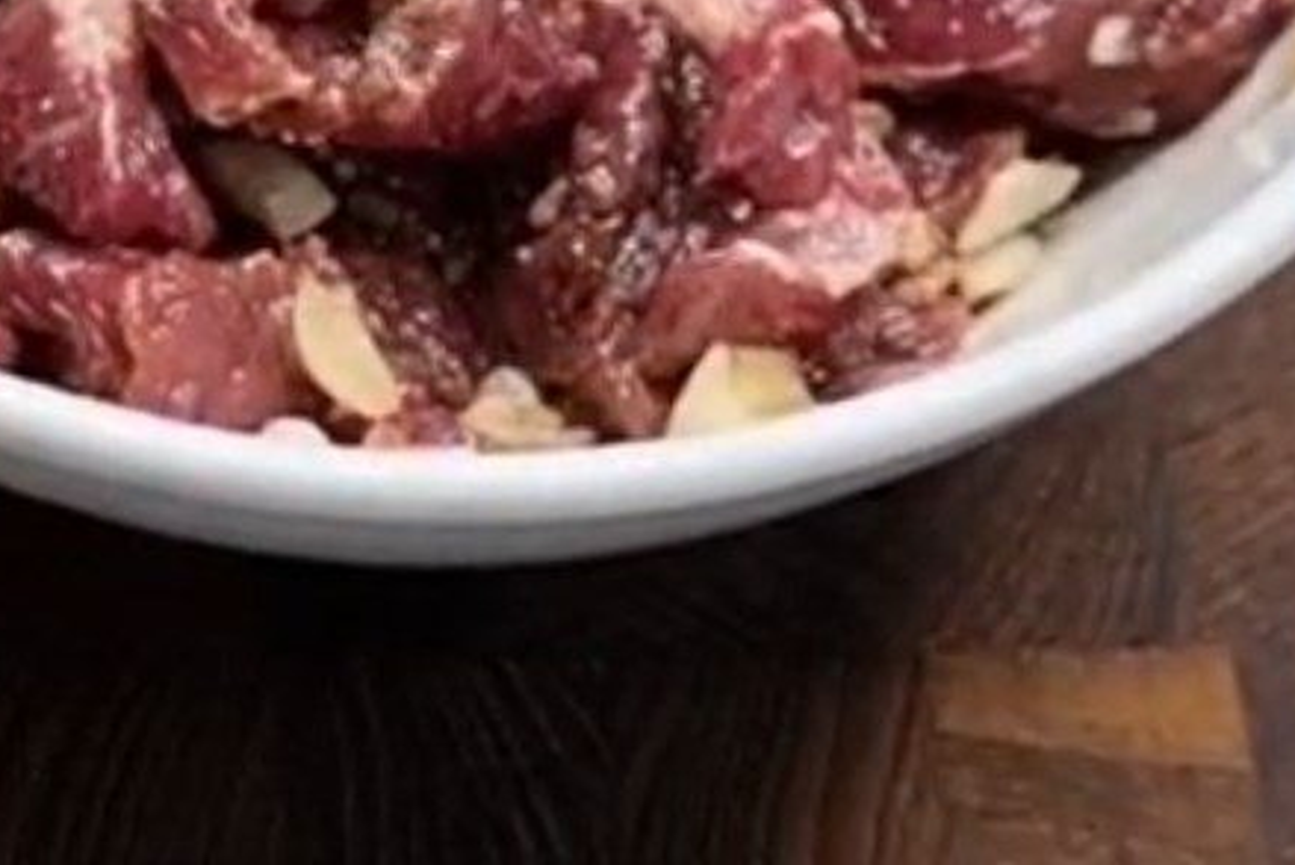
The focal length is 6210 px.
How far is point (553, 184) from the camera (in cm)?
51.3
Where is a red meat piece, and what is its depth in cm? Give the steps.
Location: (600, 240)
Edge pixels: (579, 411), (635, 16)
Size in the image = sqrt((635 - 579)^2 + (411 - 16)^2) = 399 px
True size: about 3.3 cm
Distance from the camera = focal length * true size / size in the image = 6210 * 3.3 / 399 = 51.4 cm
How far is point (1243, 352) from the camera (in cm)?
55.8
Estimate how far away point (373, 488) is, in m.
0.464
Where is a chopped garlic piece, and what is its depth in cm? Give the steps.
Location: (738, 391)
Edge pixels: (671, 411), (800, 373)
Size in the image = sqrt((800 - 671)^2 + (411 - 373)^2) = 134 px
True size: about 1.1 cm
Distance from the camera = focal length * true size / size in the image = 6210 * 1.1 / 134 = 51.0 cm
